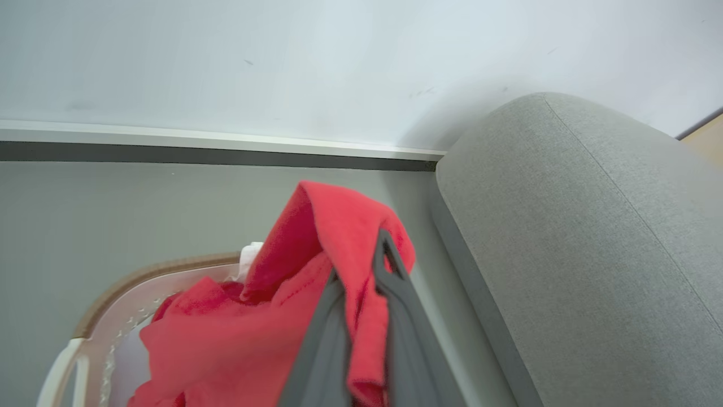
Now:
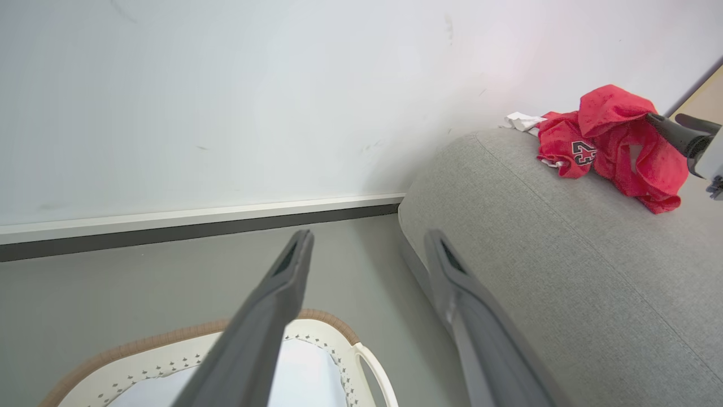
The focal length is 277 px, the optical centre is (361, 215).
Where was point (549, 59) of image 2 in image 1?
[629, 27]
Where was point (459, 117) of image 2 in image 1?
[519, 76]
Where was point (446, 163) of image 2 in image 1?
[506, 122]
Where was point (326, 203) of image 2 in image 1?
[363, 149]
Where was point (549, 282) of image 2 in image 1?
[599, 260]
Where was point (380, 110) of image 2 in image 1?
[444, 52]
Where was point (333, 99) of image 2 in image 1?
[400, 29]
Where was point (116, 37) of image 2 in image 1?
out of view
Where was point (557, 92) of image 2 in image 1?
[622, 68]
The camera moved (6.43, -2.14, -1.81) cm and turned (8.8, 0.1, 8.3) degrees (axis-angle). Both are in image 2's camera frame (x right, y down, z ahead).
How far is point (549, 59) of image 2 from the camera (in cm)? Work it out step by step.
In image 1: (629, 27)
Lens distortion: too large to triangulate
Depth ≈ 58.9 cm
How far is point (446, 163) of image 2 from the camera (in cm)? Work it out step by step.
In image 1: (506, 122)
Lens distortion: small
Without the rotation = (506, 122) rotated by (-8.8, -0.1, -8.3) degrees = (488, 149)
Parallax in x = 488 - 446 = 42 px
Pixels from centre = 488 - 361 = 127 px
Depth = (focal length × move right - pixels from centre × move ahead) / parallax = (277 × 6.43 - 127 × (-1.81)) / 42 = (1781.11 - (-229.87)) / 42 = 2010.98 / 42 = 47.9 cm
